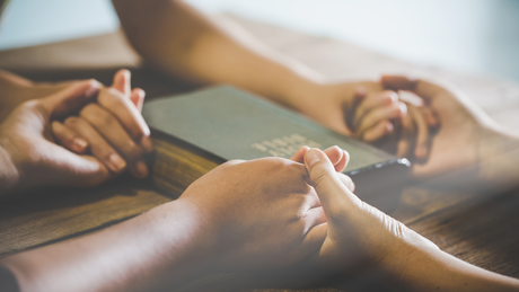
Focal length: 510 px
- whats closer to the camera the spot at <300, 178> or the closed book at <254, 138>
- the spot at <300, 178>
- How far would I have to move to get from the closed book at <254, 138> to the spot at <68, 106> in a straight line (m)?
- 0.151 meters
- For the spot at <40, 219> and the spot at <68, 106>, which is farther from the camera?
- the spot at <68, 106>
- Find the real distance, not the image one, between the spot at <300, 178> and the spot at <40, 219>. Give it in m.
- 0.177 meters
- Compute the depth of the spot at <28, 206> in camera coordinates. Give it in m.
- 0.352 meters
